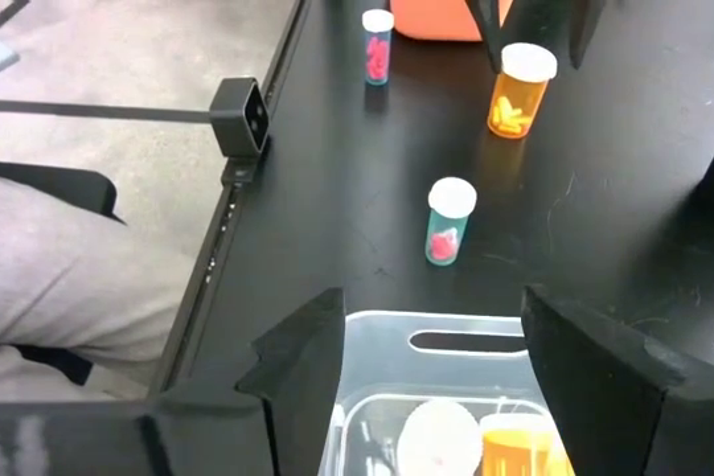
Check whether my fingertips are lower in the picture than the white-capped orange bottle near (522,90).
Yes.
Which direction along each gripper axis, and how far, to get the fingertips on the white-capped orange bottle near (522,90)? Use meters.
To get to the white-capped orange bottle near (522,90): 0.085 metres to the right, 0.046 metres up and 0.260 metres forward.
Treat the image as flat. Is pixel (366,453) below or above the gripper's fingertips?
In the image, pixel (366,453) is below the gripper's fingertips.
